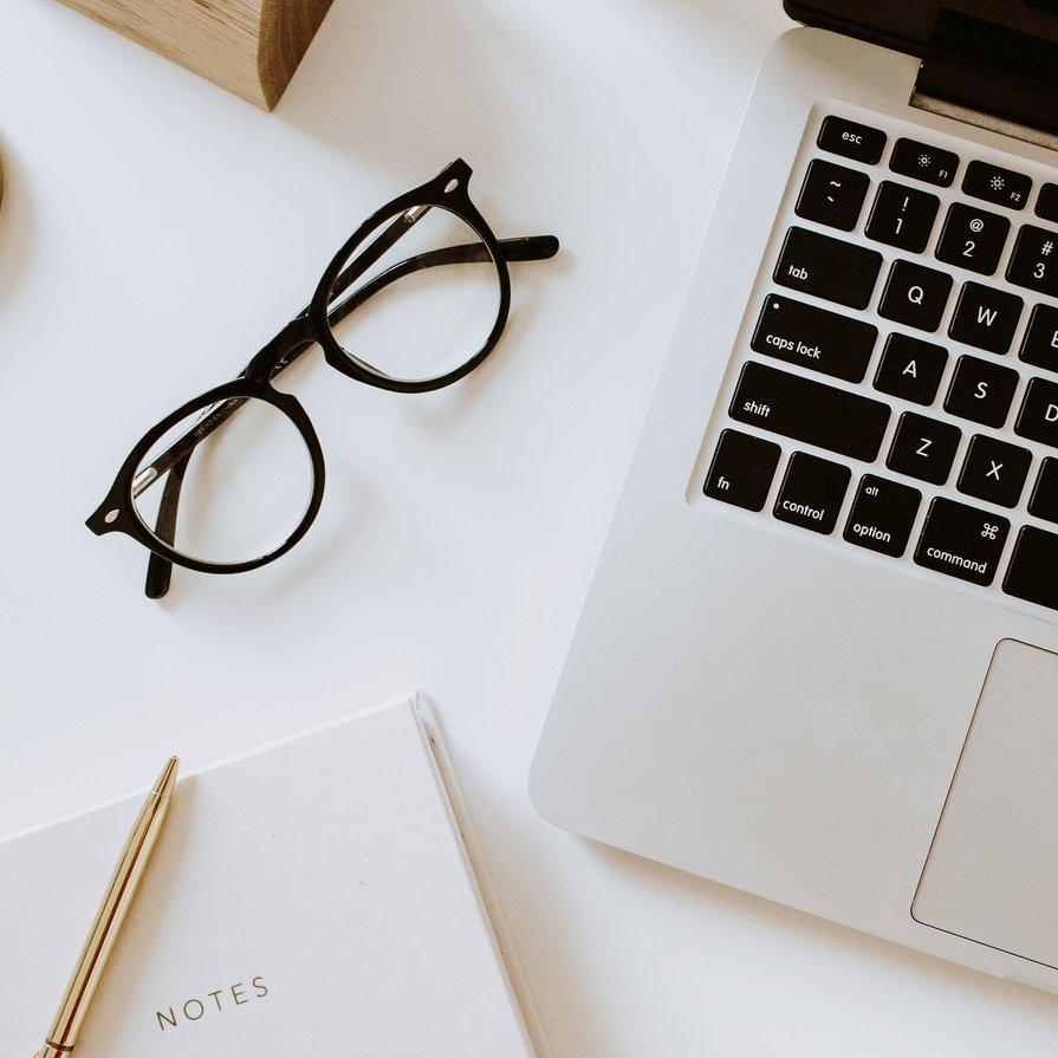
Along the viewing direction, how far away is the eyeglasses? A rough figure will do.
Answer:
Approx. 509 millimeters
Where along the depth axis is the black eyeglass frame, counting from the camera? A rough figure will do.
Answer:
Approx. 494 millimeters
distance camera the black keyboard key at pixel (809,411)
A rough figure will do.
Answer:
Approx. 475 millimeters
